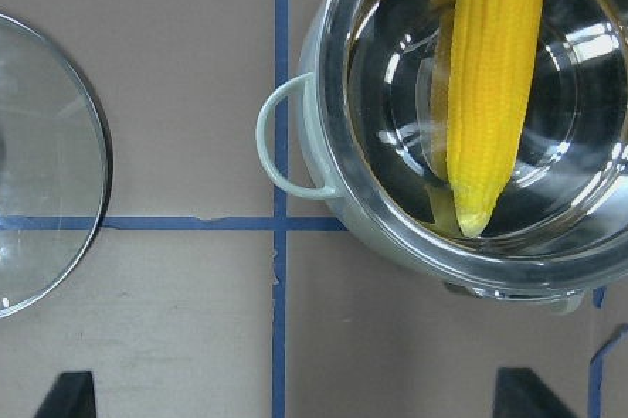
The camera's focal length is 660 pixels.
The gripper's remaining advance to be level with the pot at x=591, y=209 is 26.1 cm.
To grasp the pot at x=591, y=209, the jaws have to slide right.
